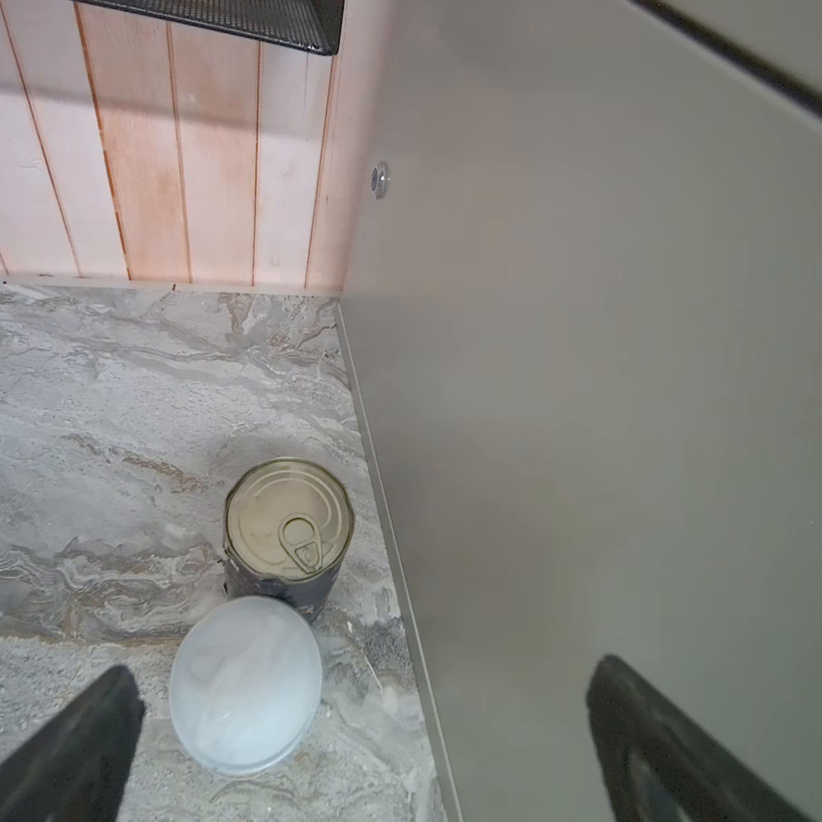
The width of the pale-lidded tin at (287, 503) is 0.07 meters.
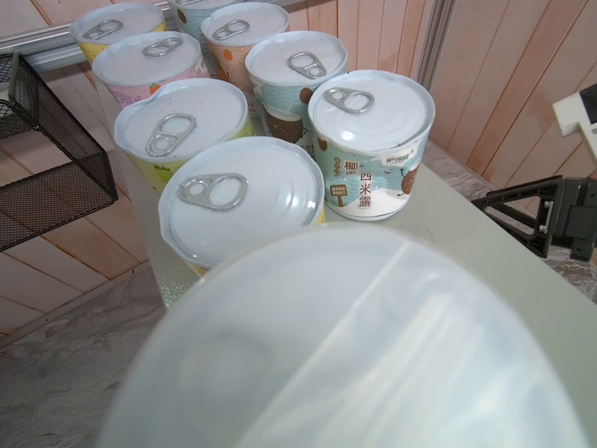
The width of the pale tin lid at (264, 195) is 0.07 meters.
